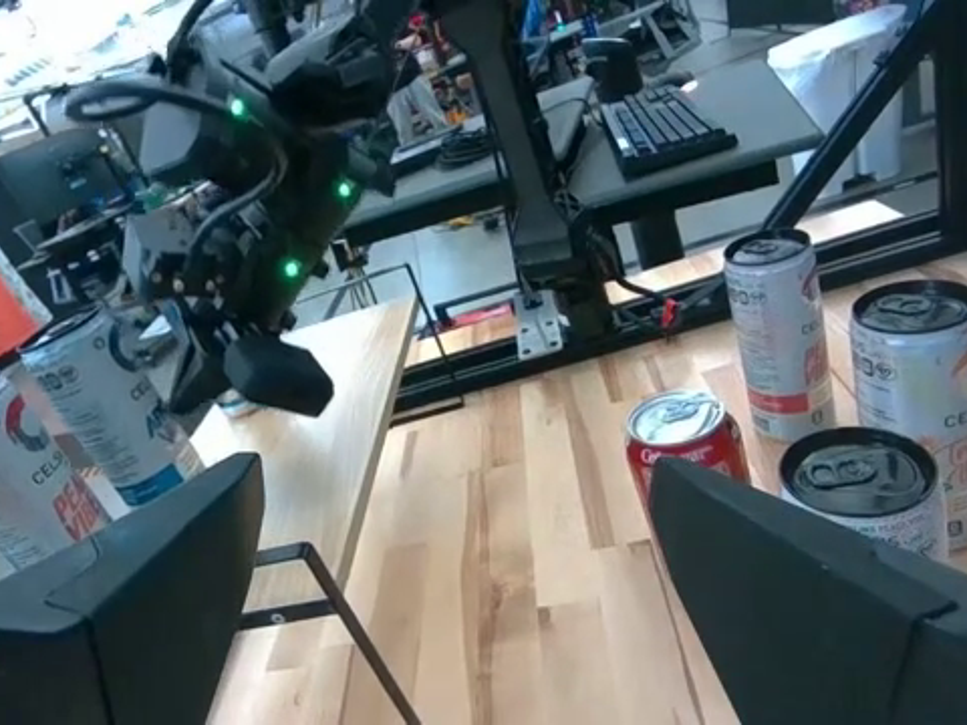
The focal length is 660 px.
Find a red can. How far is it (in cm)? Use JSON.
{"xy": [681, 425], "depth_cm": 37.7}
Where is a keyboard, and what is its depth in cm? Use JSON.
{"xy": [663, 133], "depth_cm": 100.3}
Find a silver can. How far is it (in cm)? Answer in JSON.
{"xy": [919, 325], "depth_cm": 32.7}
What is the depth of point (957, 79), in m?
0.561
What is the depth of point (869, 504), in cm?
25.1
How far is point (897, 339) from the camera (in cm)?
32.8
